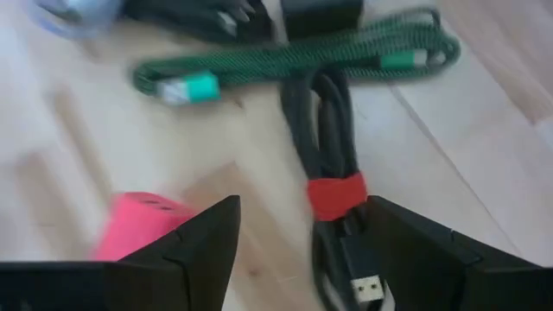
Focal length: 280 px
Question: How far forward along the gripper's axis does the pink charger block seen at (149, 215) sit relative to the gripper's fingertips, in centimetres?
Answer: 1.4cm

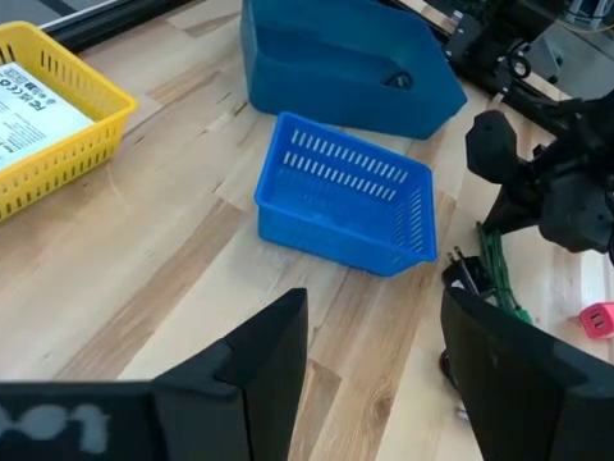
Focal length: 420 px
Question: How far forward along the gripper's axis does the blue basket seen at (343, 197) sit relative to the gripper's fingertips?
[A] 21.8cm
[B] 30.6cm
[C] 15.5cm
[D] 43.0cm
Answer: B

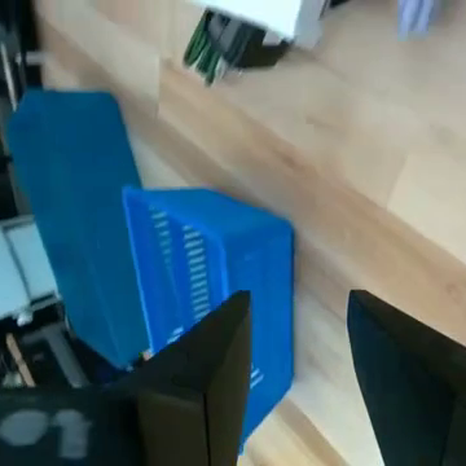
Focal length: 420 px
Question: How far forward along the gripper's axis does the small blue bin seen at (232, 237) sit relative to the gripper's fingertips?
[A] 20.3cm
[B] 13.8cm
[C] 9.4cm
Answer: C

